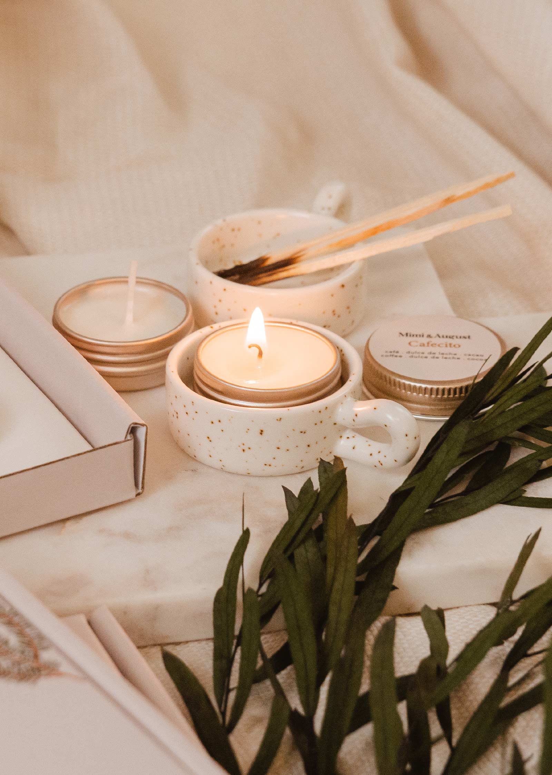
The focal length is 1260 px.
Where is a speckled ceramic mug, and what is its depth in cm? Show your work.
Location: (287, 424)
Endpoints: (168, 411), (417, 434)
Apparent size = √((417 − 168)² + (434 − 411)²) = 250 px
Actual size ≈ 7.9 cm
Distance from the camera = focal length × actual size ÷ apparent size = 1260 × 7.9 ÷ 250 = 39.8 cm
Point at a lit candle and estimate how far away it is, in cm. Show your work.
Location: (267, 363)
Endpoints: (194, 363), (339, 365)
Apparent size = √((339 − 194)² + (365 − 363)²) = 145 px
Actual size ≈ 4.9 cm
Distance from the camera = focal length × actual size ÷ apparent size = 1260 × 4.9 ÷ 145 = 42.6 cm
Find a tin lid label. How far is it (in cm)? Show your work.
Location: (435, 347)
Endpoints: (368, 344), (502, 350)
Apparent size = √((502 − 368)² + (350 − 344)²) = 134 px
Actual size ≈ 4.8 cm
Distance from the camera = focal length × actual size ÷ apparent size = 1260 × 4.8 ÷ 134 = 45.1 cm
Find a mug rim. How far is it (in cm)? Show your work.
Location: (236, 408)
Endpoints: (167, 361), (361, 369)
Apparent size = √((361 − 167)² + (369 − 361)²) = 194 px
Actual size ≈ 6.5 cm
Distance from the camera = focal length × actual size ÷ apparent size = 1260 × 6.5 ÷ 194 = 42.2 cm
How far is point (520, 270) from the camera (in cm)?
58.2
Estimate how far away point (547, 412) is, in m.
0.400
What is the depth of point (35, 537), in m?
0.381
